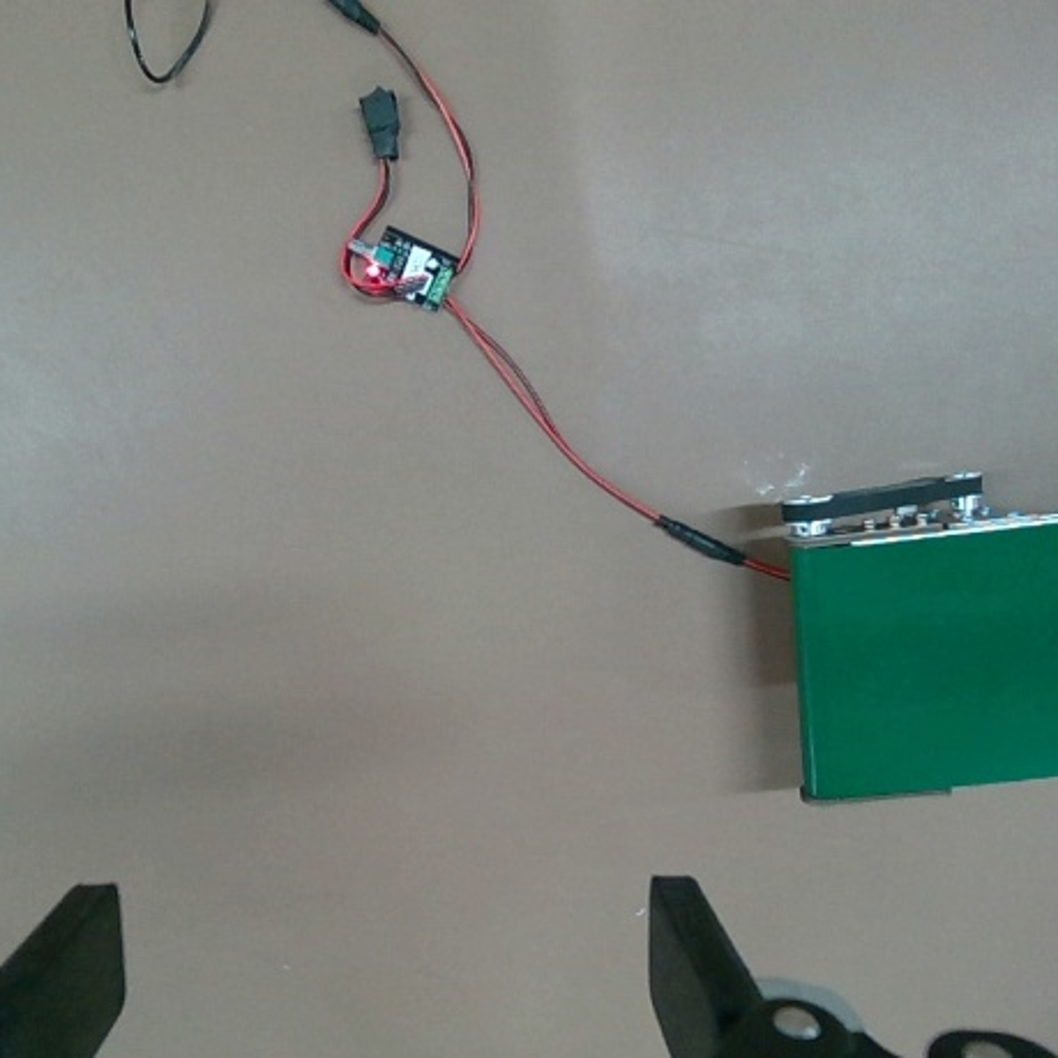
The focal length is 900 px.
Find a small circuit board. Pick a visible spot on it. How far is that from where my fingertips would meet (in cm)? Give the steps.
Where the fingertips would meet: pixel (391, 901), depth ≈ 16.4 cm
Small circuit board: pixel (418, 266), depth ≈ 53.6 cm
Forward = object depth - fingertip depth = 53.6 - 16.4 = 37.2 cm
Right of the fingertips ≈ -0.7 cm
Down from the fingertips ≈ -24.1 cm
Distance = √(forward² + right² + down²) = √(37.2² + (-0.7)² + (-24.1)²) = 44.3 cm
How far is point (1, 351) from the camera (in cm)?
56.6
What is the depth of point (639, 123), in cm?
52.6
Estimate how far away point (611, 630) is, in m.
0.57
